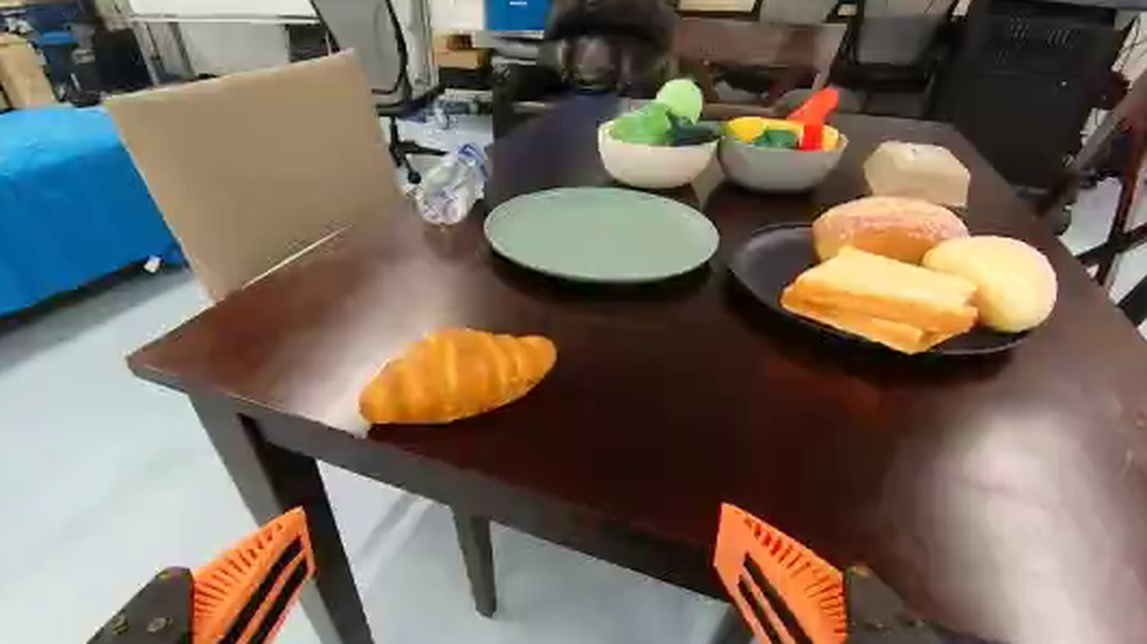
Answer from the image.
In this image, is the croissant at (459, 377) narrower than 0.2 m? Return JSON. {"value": true}
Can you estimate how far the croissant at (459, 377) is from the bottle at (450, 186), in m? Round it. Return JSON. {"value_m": 0.35}
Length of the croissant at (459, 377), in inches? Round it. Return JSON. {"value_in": 5}
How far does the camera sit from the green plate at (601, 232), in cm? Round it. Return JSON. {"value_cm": 60}
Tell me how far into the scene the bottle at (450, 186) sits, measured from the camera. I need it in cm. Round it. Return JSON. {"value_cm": 60}
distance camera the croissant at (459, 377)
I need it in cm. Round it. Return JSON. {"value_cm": 34}
